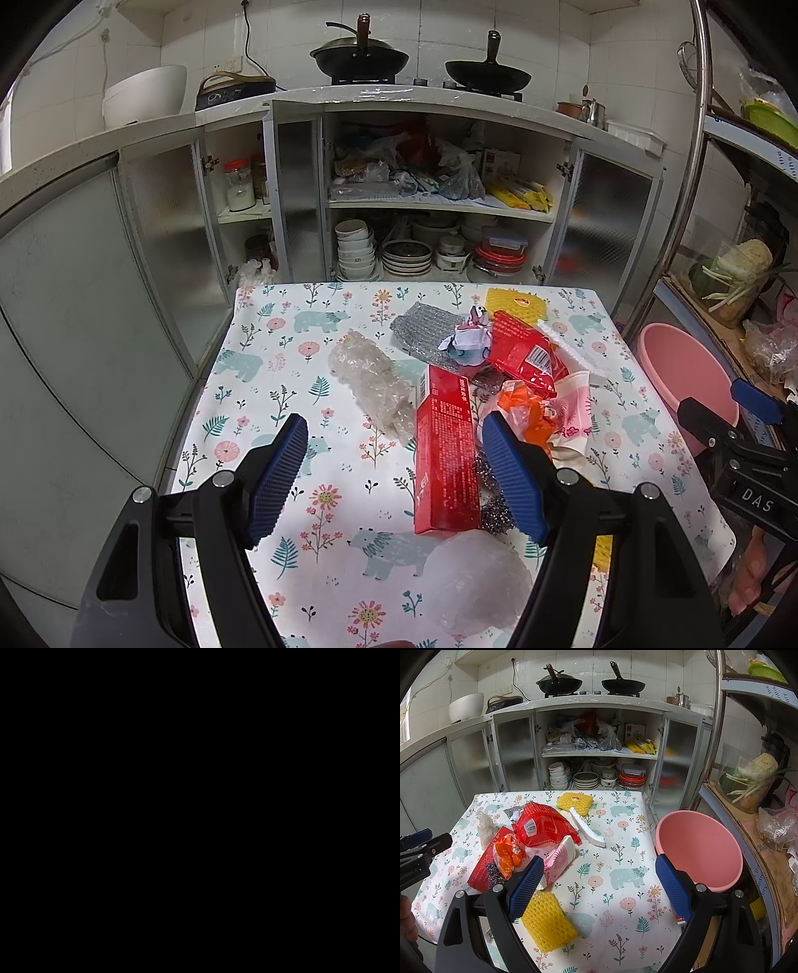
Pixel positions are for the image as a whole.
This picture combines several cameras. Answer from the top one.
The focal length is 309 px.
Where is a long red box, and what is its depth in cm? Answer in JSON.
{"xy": [446, 463], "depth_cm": 19.0}
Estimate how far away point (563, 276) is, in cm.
90.9
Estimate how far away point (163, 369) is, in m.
0.617
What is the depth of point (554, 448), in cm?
20.4
